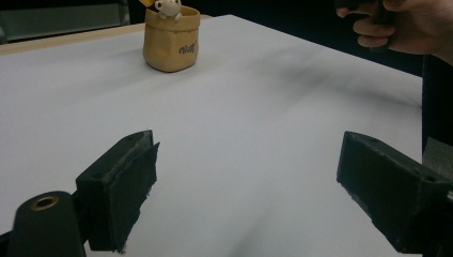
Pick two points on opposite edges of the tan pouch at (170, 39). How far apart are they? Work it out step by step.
Real span ≈ 7.1 cm
Edge pixels: (169, 71), (172, 18)
Span in pixels = sqrt((172 - 169)^2 + (71 - 18)^2) = 53 px
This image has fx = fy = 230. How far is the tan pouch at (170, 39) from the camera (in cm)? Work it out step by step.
Depth = focal length * real span / span in pixels = 230 * 7.1 / 53 = 30.8 cm
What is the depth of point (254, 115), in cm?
29.1
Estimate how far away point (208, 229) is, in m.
0.17
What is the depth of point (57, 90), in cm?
27.0
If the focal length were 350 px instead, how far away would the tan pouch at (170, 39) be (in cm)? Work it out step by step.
Depth = focal length * real span / span in pixels = 350 * 7.1 / 53 = 46.9 cm
